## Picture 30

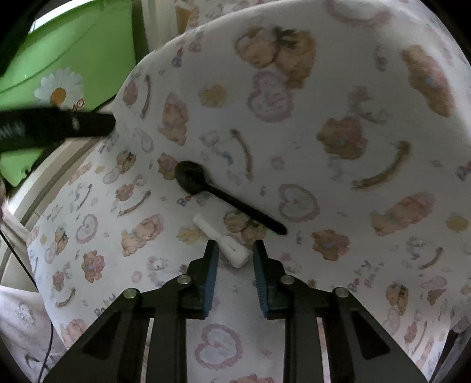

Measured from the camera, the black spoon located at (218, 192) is 0.155 m away.
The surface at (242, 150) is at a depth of 0.118 m.
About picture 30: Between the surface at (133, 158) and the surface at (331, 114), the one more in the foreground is the surface at (331, 114).
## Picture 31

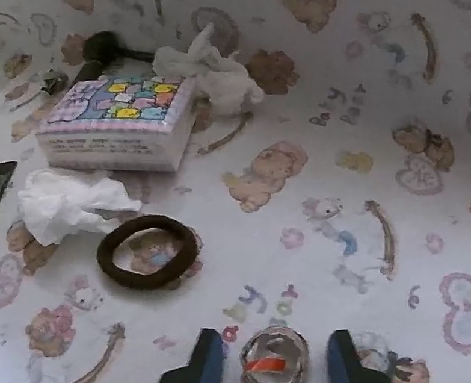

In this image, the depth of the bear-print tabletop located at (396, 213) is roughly 0.158 m.
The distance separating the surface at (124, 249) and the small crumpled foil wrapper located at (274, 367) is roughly 0.083 m.
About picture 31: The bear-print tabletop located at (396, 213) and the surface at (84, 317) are 0.144 m apart.
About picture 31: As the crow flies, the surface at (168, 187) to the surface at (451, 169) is 0.147 m.
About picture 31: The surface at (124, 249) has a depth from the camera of 0.155 m.
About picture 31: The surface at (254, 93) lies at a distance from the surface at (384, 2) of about 0.084 m.
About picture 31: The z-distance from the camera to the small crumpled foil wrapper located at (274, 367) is 0.107 m.
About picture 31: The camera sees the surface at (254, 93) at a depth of 0.197 m.
